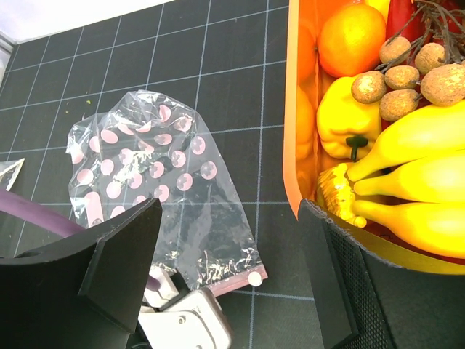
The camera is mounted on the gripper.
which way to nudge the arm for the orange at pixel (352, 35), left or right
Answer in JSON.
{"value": "right"}
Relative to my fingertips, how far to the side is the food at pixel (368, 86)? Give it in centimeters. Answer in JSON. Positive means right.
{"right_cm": 11.3}
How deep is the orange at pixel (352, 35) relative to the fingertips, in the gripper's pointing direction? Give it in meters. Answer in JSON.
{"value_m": 0.210}
